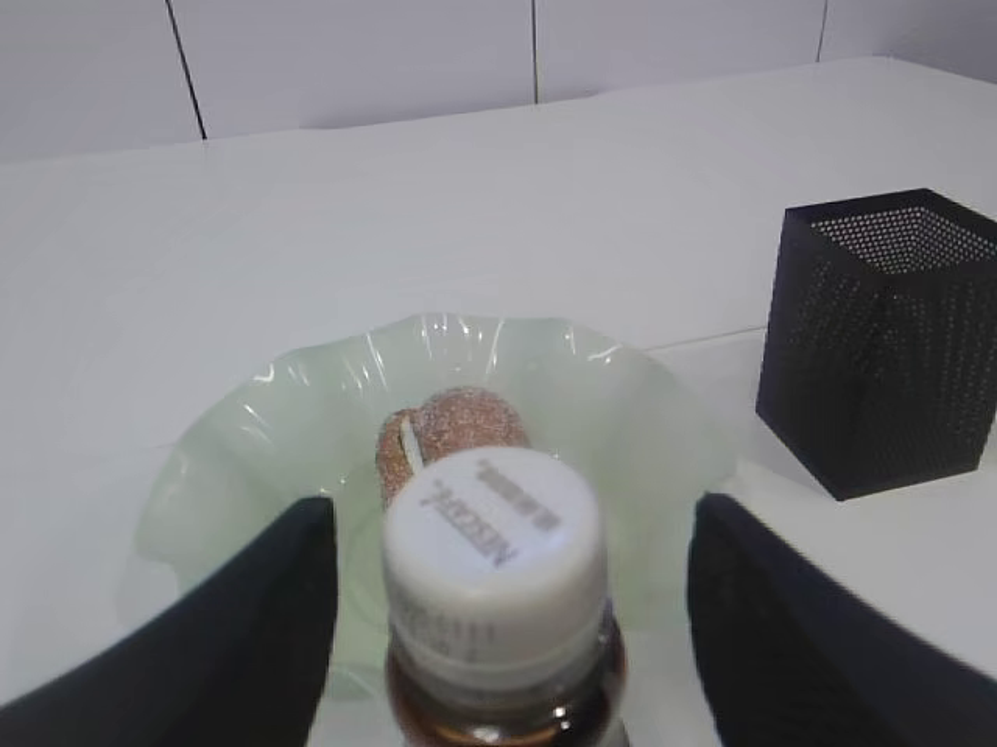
measured fingertip distance to the bottle:
0.025 meters
